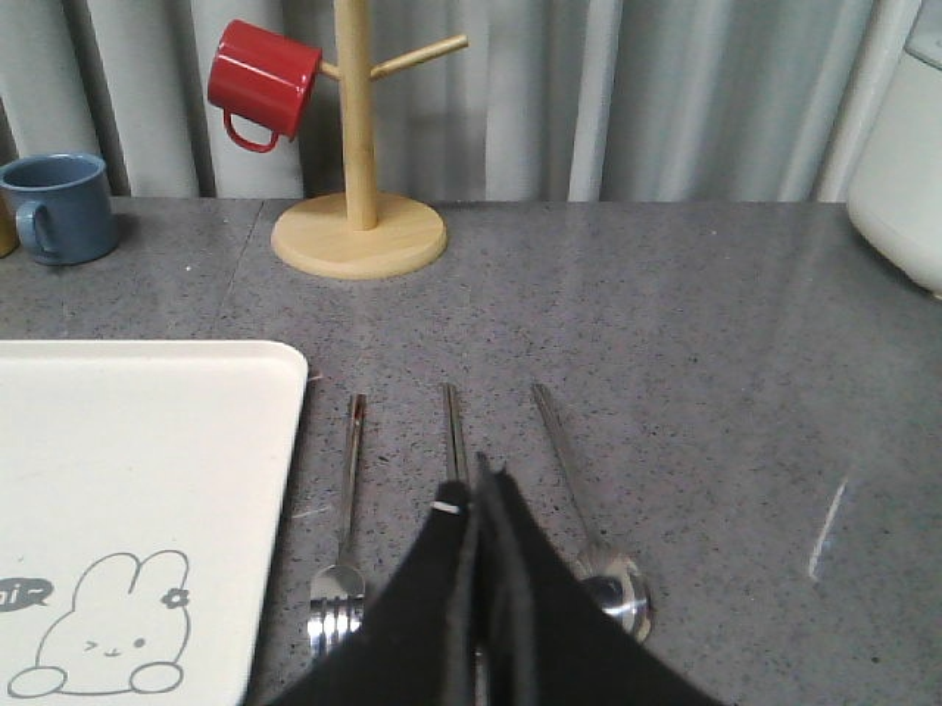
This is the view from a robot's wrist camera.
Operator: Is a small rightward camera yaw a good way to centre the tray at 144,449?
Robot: No
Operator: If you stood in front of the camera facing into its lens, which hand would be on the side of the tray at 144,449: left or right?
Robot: Right
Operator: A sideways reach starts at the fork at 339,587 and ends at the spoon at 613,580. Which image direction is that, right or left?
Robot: Right
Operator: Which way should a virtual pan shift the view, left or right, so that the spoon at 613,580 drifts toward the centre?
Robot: Right
